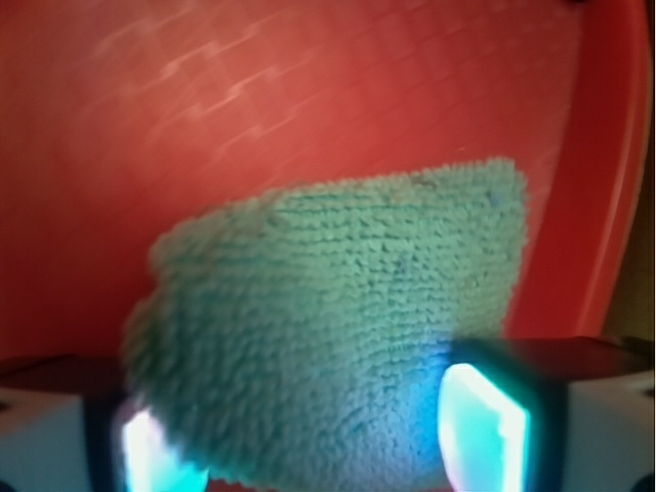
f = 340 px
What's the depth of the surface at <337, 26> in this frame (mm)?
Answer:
Roughly 77 millimetres.
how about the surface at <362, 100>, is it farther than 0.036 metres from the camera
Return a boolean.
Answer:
True
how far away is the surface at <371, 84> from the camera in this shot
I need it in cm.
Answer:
Roughly 8.2 centimetres.
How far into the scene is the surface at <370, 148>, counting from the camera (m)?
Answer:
Roughly 0.083 metres.
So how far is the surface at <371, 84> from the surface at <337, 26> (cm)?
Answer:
Roughly 1.5 centimetres.
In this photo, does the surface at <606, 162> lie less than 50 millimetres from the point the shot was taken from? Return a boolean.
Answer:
False
